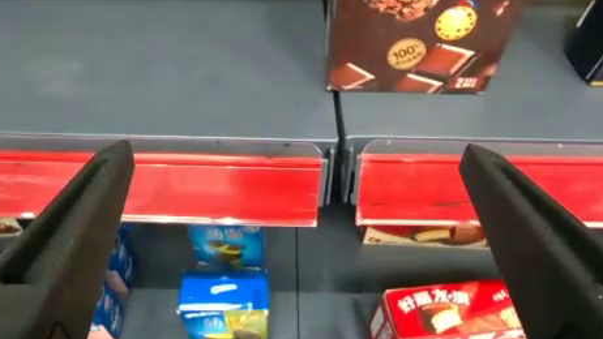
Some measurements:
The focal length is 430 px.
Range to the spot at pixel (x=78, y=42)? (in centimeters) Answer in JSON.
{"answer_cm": 27.3}
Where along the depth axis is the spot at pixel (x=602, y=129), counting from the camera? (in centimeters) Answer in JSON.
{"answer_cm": 24.3}
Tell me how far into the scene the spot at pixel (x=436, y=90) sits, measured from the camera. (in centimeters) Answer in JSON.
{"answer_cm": 25.2}
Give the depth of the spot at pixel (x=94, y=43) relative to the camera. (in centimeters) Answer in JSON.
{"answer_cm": 27.2}
